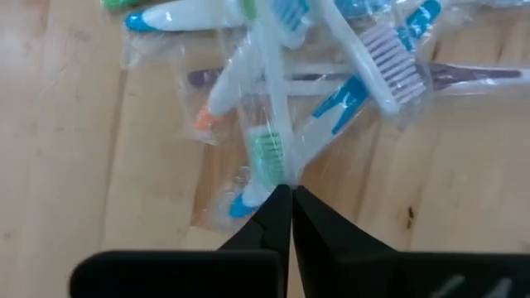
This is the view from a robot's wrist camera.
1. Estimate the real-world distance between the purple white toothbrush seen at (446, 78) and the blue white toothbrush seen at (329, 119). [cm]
Approximately 5.0 cm.
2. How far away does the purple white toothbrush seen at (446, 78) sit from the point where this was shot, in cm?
Approximately 10.7 cm.
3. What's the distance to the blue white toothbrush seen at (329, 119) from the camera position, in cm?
Approximately 10.7 cm.
